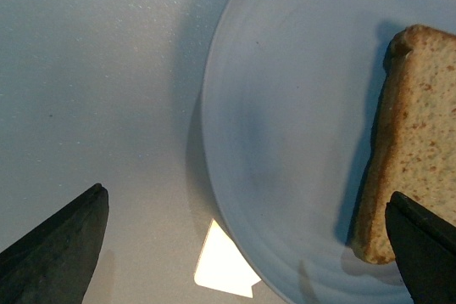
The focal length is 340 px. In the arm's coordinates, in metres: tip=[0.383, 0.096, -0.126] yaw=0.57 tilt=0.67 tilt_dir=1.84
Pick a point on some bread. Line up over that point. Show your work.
Bread: at (429, 157)
Spot straight below the gripper: (206, 187)
Error right in the image: about 0.097 m
Error up in the image: about 0.015 m
Image right, in the arm's axes = (cos(yaw), sin(yaw)) = (cos(0.57), sin(0.57)) = (0.842, 0.540)
Image up, in the arm's axes = (-sin(yaw), cos(yaw)) = (-0.540, 0.842)
Move = error right * image right + error up * image up = 0.097 * (0.842, 0.540) + 0.015 * (-0.540, 0.842) = (0.074, 0.065) m
Target = tip + move = (0.383, 0.096) + (0.074, 0.065) = (0.457, 0.161) m
Distance to move = sqrt(0.074^2 + 0.065^2) = 0.098 m
Lined up before the move (within 0.02 m)? 0.098 >= 0.02, so no
